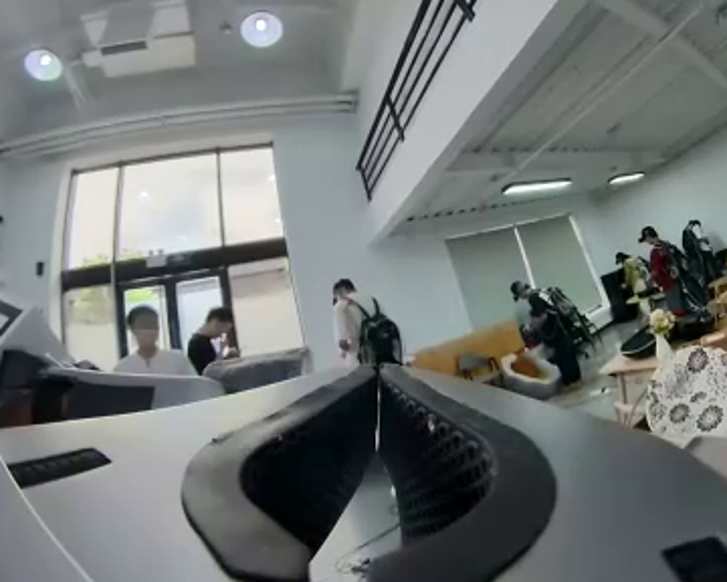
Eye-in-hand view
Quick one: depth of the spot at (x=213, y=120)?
355 centimetres.
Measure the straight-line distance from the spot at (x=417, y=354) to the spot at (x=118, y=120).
513 centimetres.
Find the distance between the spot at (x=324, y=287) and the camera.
390 centimetres.
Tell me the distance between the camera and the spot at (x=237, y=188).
397 centimetres.
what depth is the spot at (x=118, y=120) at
310 centimetres.
